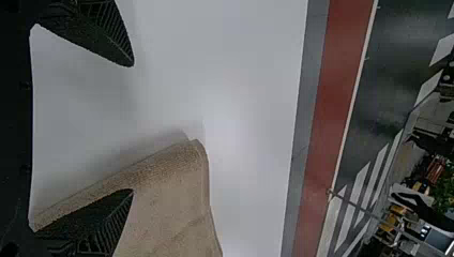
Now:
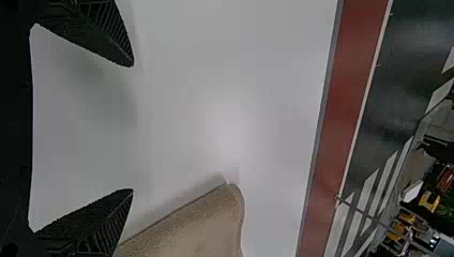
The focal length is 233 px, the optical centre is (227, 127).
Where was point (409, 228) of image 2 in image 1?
[401, 219]
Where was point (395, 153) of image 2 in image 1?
[386, 146]
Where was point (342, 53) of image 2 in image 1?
[330, 46]
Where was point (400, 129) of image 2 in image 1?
[391, 122]
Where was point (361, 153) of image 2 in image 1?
[352, 147]
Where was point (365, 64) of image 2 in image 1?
[354, 58]
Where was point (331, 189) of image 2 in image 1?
[323, 182]
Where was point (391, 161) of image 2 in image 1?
[382, 153]
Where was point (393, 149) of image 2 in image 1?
[384, 141]
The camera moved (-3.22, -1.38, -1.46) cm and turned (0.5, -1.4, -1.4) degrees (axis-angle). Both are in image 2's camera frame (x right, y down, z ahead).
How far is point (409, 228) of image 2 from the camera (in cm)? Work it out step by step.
Match in image 1: (401, 219)
Lens distortion: small
Corrected for the turn = (401, 219) rotated by (-0.5, 1.4, 1.4) degrees = (408, 228)
Parallax in x = 408 − 409 = -1 px, too small to triangulate
Depth by eye ≈ 648.9 cm
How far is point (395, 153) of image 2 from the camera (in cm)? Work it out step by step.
Match in image 1: (386, 146)
Lens distortion: small
Corrected for the turn = (386, 146) rotated by (-0.5, 1.4, 1.4) degrees = (394, 152)
Parallax in x = 394 − 395 = -1 px, too small to triangulate
Depth by eye ≈ 446.7 cm
